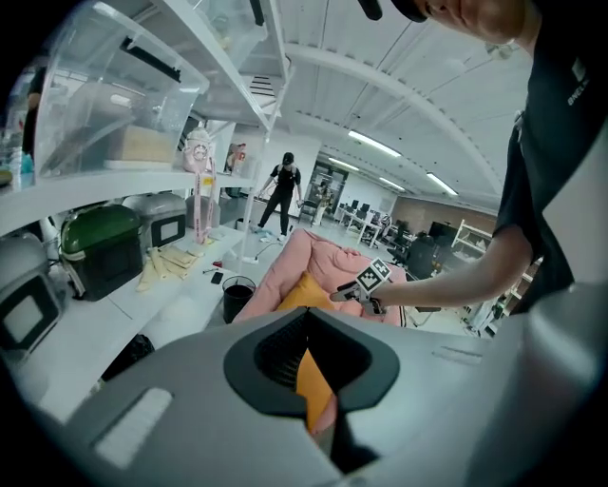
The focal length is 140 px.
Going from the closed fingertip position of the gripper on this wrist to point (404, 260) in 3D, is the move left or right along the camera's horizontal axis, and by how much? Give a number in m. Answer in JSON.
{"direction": "right", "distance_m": 2.247}

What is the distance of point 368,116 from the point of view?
7.143 feet

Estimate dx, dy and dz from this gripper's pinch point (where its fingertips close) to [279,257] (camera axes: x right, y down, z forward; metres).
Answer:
(-0.132, 0.032, 0.550)

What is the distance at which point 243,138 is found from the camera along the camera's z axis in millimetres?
3844

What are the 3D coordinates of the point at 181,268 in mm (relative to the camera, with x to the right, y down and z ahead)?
(-539, 129, 501)

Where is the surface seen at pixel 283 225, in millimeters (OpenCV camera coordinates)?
(-459, -266, 2874)

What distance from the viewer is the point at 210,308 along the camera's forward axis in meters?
0.81

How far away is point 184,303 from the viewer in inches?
29.17

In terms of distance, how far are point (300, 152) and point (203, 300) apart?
4.76 metres

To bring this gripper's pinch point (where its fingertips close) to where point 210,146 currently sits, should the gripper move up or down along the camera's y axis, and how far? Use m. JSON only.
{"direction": "up", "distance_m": 0.419}

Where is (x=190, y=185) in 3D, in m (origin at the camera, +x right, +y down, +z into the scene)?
(-0.395, -0.181, 0.395)

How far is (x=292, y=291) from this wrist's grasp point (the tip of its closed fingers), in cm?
50.3

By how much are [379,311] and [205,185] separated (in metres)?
0.75

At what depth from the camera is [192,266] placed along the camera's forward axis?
547 mm

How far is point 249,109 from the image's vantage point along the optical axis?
577mm

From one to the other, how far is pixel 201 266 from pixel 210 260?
72 millimetres

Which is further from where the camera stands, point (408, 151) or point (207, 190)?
point (408, 151)

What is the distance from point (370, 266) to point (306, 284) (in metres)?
0.31

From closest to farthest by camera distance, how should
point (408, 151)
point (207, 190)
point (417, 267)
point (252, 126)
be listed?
point (207, 190) → point (417, 267) → point (408, 151) → point (252, 126)

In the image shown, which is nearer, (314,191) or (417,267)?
(417,267)

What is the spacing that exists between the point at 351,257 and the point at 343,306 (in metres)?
0.26

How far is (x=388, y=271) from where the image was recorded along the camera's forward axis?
1.244 ft

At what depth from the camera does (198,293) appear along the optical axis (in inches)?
34.19

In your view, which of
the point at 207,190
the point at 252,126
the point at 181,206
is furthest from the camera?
the point at 252,126

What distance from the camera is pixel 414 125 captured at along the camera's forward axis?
1780 mm

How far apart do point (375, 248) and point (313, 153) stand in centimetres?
378.7

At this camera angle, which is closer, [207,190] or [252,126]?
[207,190]
